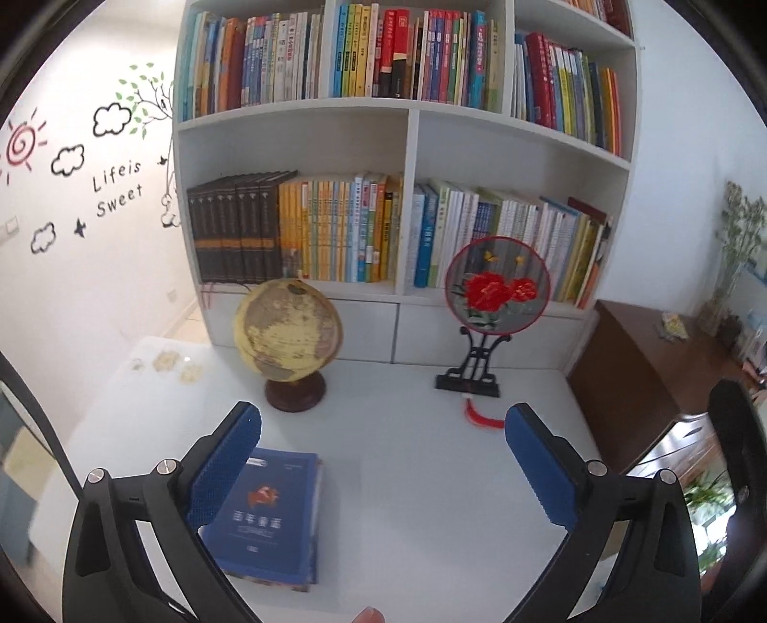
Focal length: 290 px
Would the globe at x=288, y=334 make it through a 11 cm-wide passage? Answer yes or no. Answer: No
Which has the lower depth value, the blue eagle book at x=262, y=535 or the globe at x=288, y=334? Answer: The blue eagle book
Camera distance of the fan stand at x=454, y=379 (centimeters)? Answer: Roughly 64.2 cm
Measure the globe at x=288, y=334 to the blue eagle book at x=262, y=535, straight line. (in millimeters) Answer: Roughly 310 mm
